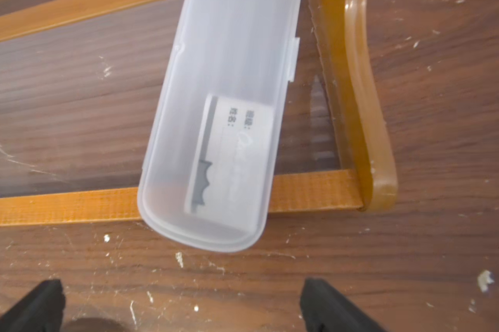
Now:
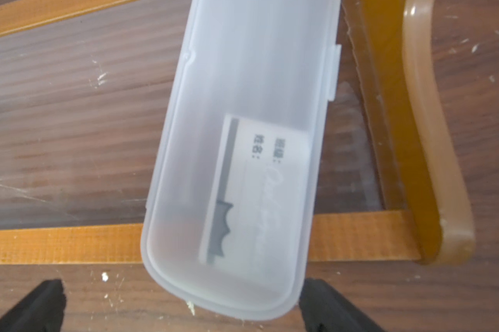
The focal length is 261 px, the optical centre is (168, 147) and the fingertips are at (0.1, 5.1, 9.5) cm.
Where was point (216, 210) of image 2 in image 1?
[198, 168]
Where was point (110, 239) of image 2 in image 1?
[112, 200]
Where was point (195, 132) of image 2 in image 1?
[183, 107]
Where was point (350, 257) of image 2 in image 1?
[307, 207]
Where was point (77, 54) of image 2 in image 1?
[86, 51]
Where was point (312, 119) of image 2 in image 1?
[275, 95]
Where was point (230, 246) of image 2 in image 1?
[209, 196]
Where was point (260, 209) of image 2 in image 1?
[233, 166]
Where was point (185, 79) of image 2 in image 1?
[176, 65]
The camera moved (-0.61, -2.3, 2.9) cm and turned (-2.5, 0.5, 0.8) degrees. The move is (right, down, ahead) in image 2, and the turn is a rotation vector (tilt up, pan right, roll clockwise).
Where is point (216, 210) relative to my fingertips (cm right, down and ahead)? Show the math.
Same point in image 1: (198, 168)
Lens distortion: small
Without the rotation = (198, 168) rotated by (2.5, -0.5, -0.8) degrees = (196, 156)
Parallax in y = 156 - 210 = -54 px
Pixels from centre = 156 - 147 = 9 px
Depth = (focal length * move down - pixels from centre * move ahead) / parallax = (261 * (-2.3) - 9 * 2.9) / (-54) = (-600.3 - 26.1) / (-54) = -626.4 / (-54) = 11.6 cm
Right of the camera: about 2.1 cm
Down from the camera: about 2.6 cm
From the fingertips = (right, down, depth) - fingertips = (2.1, 2.6, 11.6) - (0.1, 5.1, 9.5) = (2.0, -2.5, 2.1) cm
Between the fingers? no
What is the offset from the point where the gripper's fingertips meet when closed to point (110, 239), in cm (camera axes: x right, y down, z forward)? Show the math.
Same point in image 1: (112, 200)
Lens distortion: small
Without the rotation = (112, 200) rotated by (2.5, -0.5, -0.8) degrees = (111, 189)
Parallax in y = 189 - 239 = -50 px
Pixels from centre = 189 - 147 = 42 px
Depth = (focal length * move down - pixels from centre * move ahead) / parallax = (261 * (-2.3) - 42 * 2.9) / (-50) = (-600.3 - 121.8) / (-50) = -722.1 / (-50) = 14.4 cm
Right of the camera: about -3.2 cm
Down from the camera: about 4.8 cm
From the fingertips = (right, down, depth) - fingertips = (-3.2, 4.8, 14.4) - (0.1, 5.1, 9.5) = (-3.3, -0.3, 4.9) cm
Between the fingers? no
